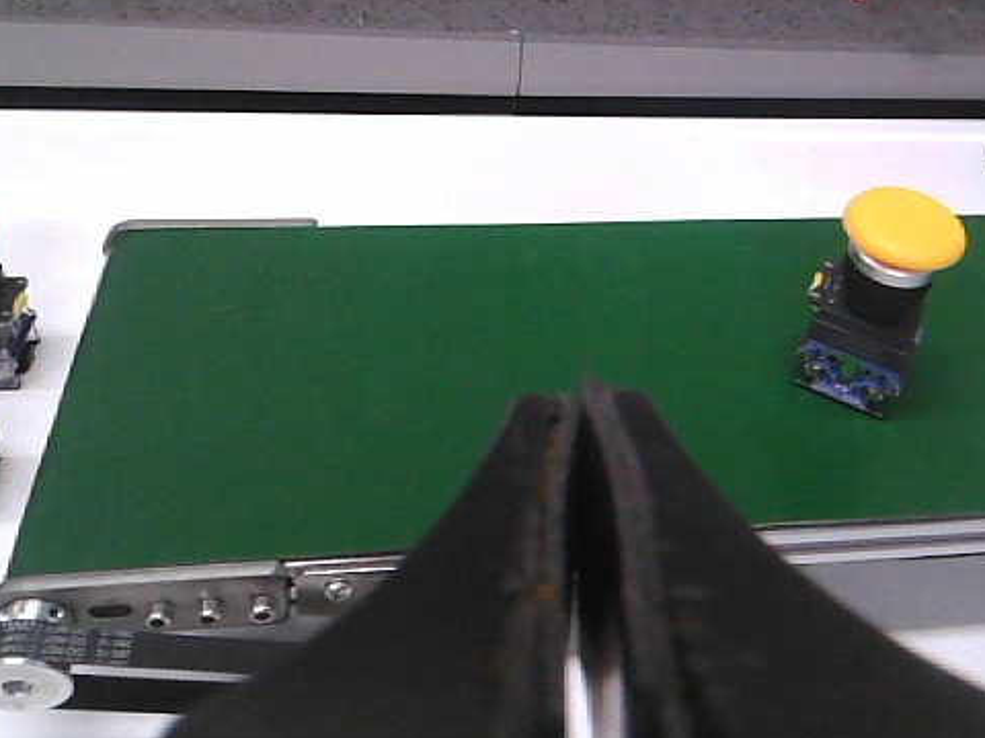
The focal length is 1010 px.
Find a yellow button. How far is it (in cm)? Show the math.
Location: (901, 226)
Edges: (844, 211), (964, 246)
Size in the image = √((964 − 844)² + (246 − 211)²) = 125 px
Actual size ≈ 3.9 cm
Depth = focal length × actual size / size in the image = 1010 × 3.9 / 125 = 31.5 cm
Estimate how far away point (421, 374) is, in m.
0.36
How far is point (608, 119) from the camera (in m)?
0.61
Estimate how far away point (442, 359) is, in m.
0.36
